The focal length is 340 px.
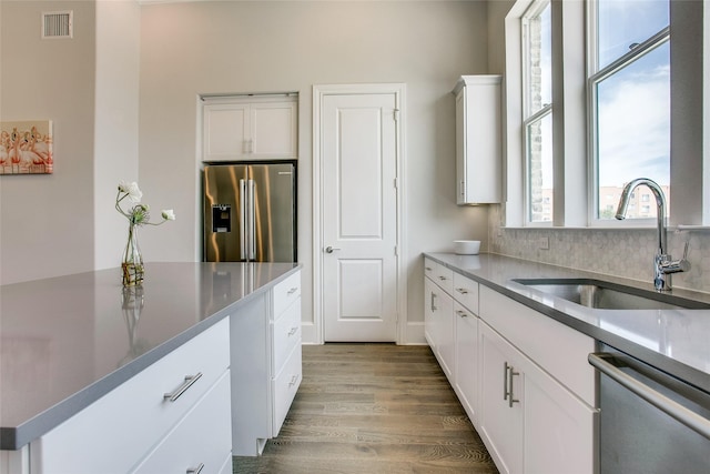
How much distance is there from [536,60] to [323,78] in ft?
6.06

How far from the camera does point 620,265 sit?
1569 mm

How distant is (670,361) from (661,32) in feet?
5.08

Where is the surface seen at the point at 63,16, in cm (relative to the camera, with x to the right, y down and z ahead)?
(-259, -196, 304)

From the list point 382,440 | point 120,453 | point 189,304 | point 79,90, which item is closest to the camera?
point 120,453

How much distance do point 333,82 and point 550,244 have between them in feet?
7.87

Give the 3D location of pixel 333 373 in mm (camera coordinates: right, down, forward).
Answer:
(-164, 1034, 2598)

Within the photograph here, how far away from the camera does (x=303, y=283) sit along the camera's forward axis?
3340 mm

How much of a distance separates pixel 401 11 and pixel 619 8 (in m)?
2.02

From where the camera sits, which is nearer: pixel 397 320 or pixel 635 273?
pixel 635 273

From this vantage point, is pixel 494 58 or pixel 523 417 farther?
pixel 494 58

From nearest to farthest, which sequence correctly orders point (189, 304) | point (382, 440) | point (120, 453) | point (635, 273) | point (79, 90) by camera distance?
1. point (120, 453)
2. point (189, 304)
3. point (635, 273)
4. point (382, 440)
5. point (79, 90)

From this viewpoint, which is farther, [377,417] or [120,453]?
[377,417]

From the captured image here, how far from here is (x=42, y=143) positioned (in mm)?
3027

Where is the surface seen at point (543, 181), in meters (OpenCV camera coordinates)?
(1.41, -0.42, 2.57)

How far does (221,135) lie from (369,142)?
1.49 meters

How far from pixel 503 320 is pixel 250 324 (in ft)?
3.60

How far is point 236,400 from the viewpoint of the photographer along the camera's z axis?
1604 millimetres

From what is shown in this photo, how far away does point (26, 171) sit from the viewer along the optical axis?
304 cm

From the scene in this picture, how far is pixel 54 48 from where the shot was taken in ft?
9.98

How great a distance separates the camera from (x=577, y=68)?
2.02 metres

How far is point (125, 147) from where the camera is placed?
10.9 ft

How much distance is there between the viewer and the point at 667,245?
4.35 feet
